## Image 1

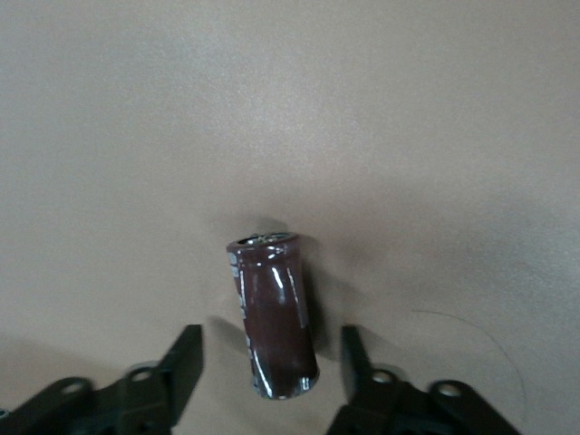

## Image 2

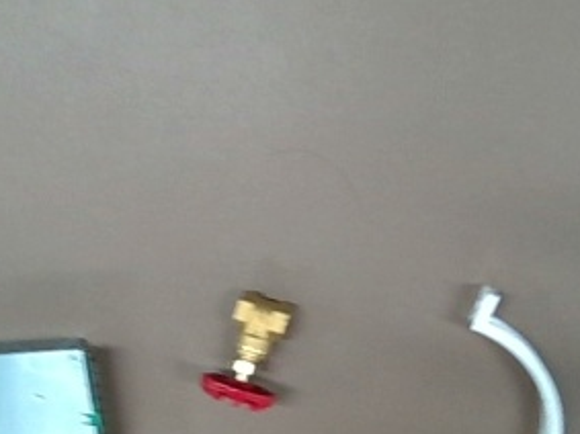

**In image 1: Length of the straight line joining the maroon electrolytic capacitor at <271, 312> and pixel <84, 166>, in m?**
0.115

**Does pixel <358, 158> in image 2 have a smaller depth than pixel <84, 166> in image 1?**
no

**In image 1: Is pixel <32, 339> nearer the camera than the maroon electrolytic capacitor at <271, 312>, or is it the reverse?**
maroon electrolytic capacitor at <271, 312>

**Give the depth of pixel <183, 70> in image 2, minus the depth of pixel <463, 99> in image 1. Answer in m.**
0.397

